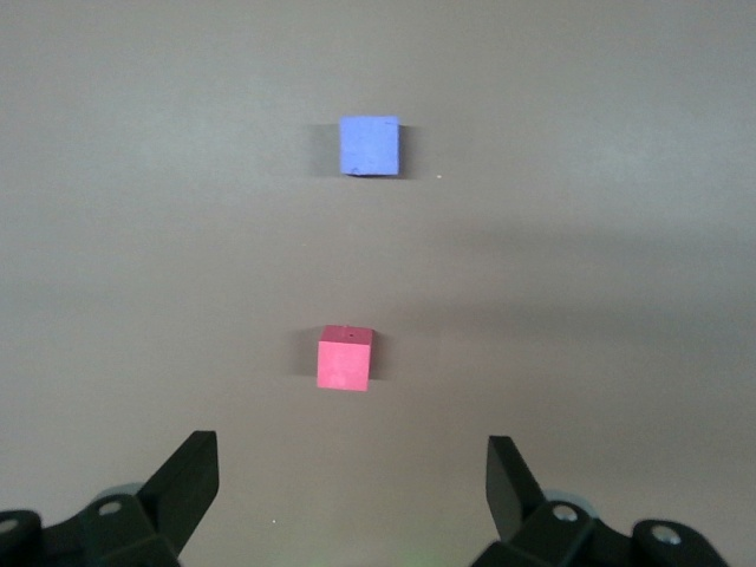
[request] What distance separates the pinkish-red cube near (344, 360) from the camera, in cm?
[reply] 53.8 cm
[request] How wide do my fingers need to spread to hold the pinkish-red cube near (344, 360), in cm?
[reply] 6.4 cm
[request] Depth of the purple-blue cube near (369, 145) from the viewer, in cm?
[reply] 48.4 cm
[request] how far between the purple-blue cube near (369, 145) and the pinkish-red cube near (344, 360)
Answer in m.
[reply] 0.244 m
